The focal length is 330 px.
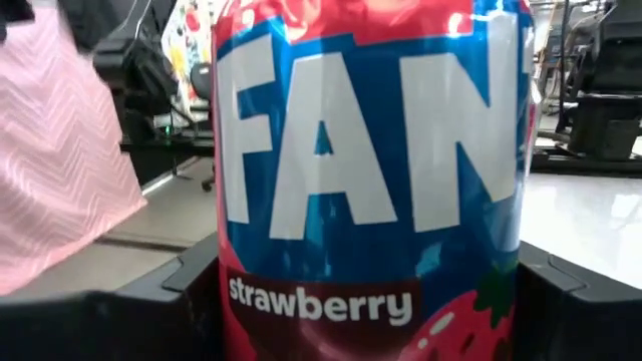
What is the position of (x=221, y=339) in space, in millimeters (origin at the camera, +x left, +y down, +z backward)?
(24, 38, -77)

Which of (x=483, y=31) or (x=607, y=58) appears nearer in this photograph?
(x=483, y=31)

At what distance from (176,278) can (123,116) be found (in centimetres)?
49.0

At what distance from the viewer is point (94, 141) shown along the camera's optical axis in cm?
181.1

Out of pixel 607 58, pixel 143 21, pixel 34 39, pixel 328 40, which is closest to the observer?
pixel 328 40

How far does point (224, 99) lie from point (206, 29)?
341.0cm

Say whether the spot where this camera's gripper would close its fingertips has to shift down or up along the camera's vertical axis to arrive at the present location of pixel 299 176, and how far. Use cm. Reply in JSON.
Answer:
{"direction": "up", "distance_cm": 1.9}

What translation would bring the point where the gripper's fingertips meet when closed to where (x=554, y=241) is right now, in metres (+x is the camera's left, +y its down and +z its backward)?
(-0.170, 0.031, -0.141)

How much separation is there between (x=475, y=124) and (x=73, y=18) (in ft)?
7.446

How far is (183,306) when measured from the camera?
0.201 feet

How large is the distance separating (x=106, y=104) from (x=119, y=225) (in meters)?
0.711

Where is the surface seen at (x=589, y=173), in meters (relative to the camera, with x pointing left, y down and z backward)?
(-0.316, -0.005, -0.380)

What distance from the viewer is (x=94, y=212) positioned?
1.794m

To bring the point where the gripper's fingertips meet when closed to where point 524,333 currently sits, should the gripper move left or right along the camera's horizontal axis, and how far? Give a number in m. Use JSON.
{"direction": "right", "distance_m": 0.032}

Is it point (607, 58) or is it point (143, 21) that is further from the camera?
point (143, 21)

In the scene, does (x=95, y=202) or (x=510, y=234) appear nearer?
(x=510, y=234)

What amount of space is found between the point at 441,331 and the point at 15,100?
1993 mm

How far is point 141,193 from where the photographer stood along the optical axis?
222.7 centimetres

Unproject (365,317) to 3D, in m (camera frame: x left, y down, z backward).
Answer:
(-0.008, 0.025, -0.058)

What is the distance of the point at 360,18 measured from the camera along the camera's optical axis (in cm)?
5.4

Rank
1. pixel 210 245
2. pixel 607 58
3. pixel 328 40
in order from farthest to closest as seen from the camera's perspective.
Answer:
pixel 607 58 > pixel 210 245 > pixel 328 40

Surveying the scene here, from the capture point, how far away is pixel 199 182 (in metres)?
2.620

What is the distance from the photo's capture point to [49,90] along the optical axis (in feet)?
5.173

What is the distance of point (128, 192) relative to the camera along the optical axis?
204.5 cm

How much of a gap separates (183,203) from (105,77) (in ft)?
6.349

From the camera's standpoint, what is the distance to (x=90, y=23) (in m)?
1.764

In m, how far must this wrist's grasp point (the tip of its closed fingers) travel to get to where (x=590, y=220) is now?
0.286
